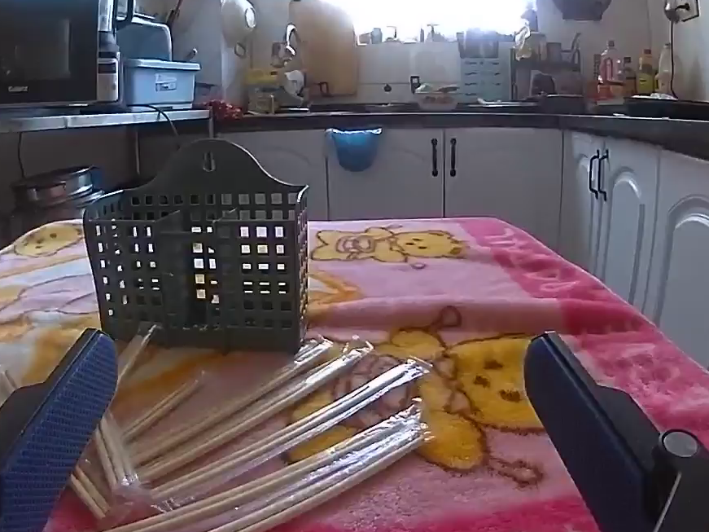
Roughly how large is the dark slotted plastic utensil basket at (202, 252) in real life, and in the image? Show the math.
Real span ≈ 17.4 cm
Edges: (192, 345), (199, 141)
Apparent span = √((199 − 192)² + (345 − 141)²) = 204 px
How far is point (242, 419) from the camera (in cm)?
28.0
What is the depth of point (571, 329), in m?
0.37
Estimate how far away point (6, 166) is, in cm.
129.7
